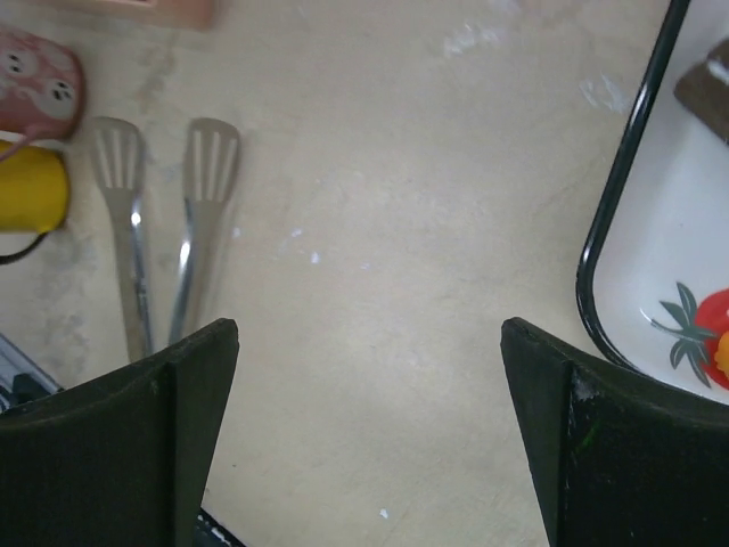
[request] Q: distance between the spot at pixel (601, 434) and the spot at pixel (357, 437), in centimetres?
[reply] 21.6 cm
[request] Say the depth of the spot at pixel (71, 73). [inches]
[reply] 15.3 in
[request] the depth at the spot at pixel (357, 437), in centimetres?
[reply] 28.2 cm
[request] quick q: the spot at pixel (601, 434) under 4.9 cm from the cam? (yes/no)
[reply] No
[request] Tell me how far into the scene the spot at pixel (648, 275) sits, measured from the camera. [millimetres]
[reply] 195 mm
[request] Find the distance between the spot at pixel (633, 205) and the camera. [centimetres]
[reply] 19.3 cm
